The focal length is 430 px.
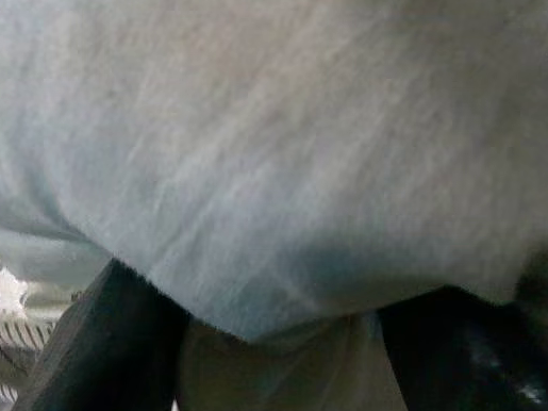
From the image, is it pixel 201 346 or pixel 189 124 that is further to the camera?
pixel 201 346

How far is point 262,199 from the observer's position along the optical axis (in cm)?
5.3

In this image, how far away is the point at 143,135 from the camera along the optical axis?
55 mm

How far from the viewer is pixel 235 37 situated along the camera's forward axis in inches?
2.08

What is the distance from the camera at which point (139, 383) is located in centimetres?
6.1

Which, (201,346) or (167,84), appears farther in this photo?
(201,346)

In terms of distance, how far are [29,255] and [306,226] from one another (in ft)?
0.25

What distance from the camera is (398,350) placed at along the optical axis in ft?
0.28

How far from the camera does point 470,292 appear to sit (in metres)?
0.06

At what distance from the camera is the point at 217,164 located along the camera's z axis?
0.05 meters

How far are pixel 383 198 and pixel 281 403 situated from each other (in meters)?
0.06

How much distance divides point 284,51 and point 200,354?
0.05m

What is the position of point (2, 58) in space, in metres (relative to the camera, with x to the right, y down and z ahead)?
(-0.039, -0.021, 0.059)

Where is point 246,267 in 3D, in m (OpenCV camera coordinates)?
(-0.004, 0.008, 0.056)

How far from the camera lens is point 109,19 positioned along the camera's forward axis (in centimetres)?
5.4

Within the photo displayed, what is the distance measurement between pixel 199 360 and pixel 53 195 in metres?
0.04

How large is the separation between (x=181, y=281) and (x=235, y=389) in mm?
34

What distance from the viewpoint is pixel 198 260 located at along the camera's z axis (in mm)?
58

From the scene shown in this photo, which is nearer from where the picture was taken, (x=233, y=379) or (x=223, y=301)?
(x=223, y=301)

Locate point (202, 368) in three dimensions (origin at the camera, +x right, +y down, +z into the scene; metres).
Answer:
(-0.013, 0.030, 0.079)
